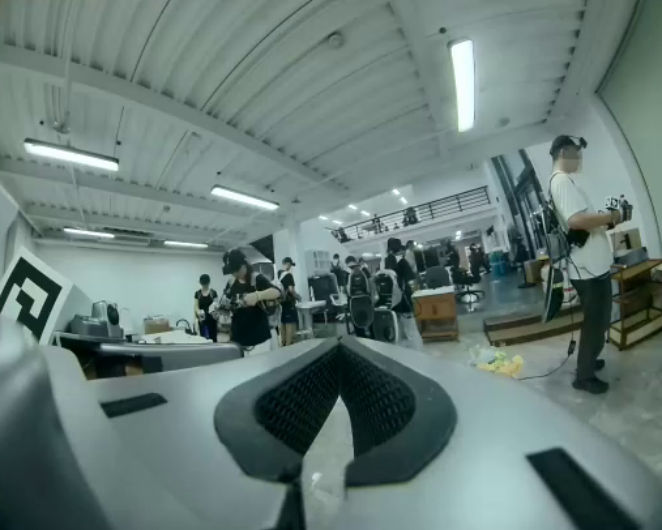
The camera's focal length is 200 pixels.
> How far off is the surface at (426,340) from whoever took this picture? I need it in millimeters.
2698 mm
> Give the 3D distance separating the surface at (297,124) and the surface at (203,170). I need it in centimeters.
147.7 cm
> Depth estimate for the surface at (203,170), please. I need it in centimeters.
224.1 cm
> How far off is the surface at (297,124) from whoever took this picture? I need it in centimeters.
178.1 cm
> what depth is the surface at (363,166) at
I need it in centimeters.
281.8 cm
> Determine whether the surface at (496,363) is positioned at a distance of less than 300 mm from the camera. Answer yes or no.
No
